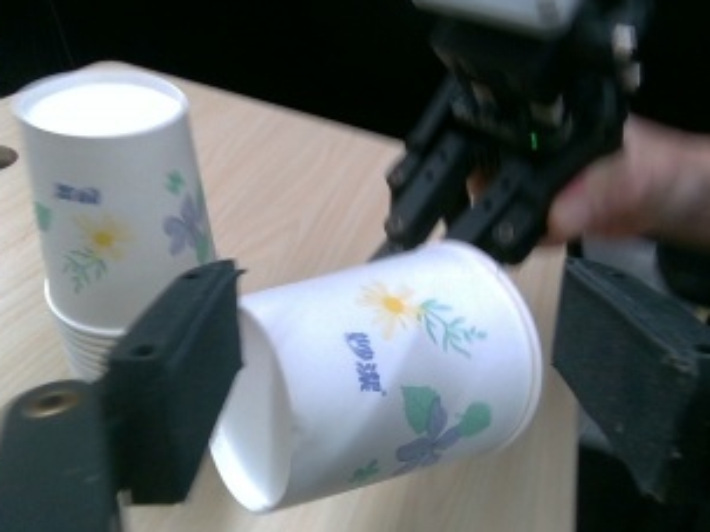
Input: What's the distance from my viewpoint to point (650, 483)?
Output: Approximately 7.4 cm.
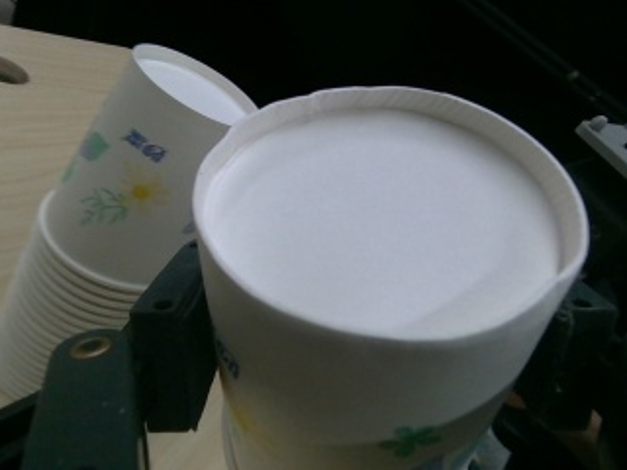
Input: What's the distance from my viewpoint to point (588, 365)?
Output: Approximately 7.1 cm.
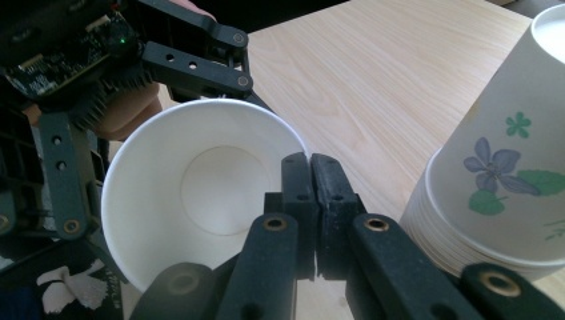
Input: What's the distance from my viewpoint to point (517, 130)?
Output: Approximately 9.4 cm.
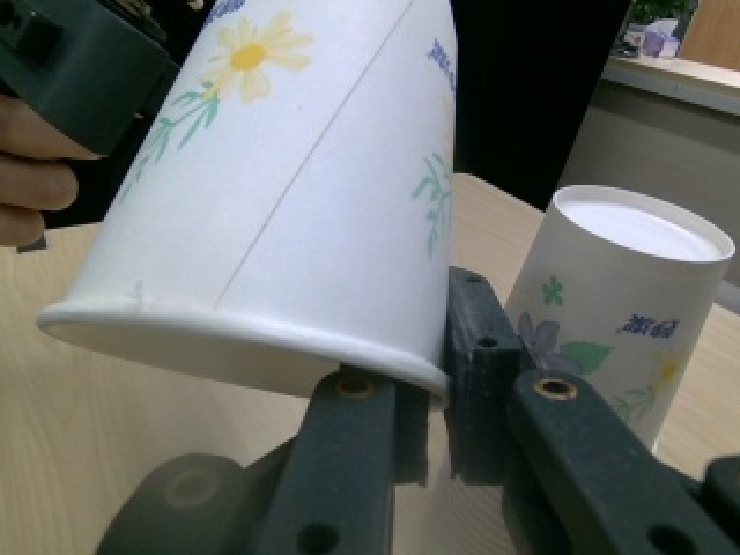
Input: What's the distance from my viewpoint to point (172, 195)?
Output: Approximately 7.4 cm.
